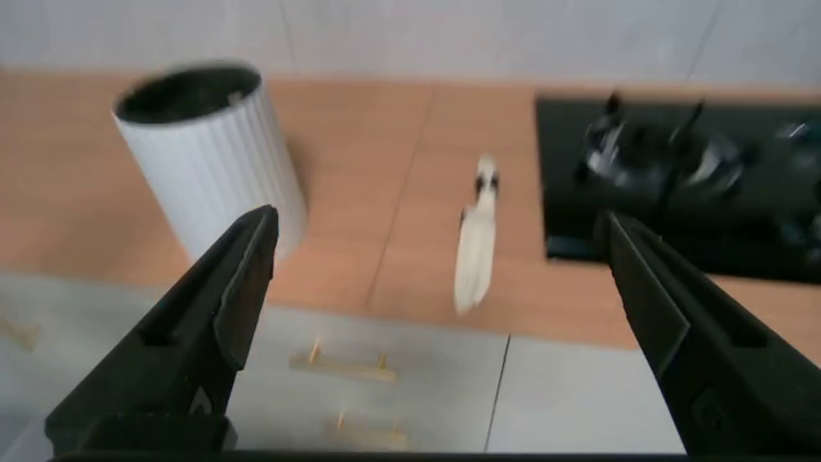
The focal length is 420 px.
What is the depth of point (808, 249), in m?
0.492
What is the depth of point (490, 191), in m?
0.562
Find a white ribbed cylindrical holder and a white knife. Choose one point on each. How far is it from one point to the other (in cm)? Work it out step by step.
White ribbed cylindrical holder: pixel (213, 157), depth ≈ 37.9 cm
White knife: pixel (477, 248), depth ≈ 49.9 cm
Offset across the image ≈ 27.6 cm
Depth offset = 49.9 - 37.9 = 12.0 cm
Straight-line distance = √(offset across the image² + depth offset²) = √(27.6² + 12.0²) = 30.1 cm
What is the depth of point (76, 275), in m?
0.519
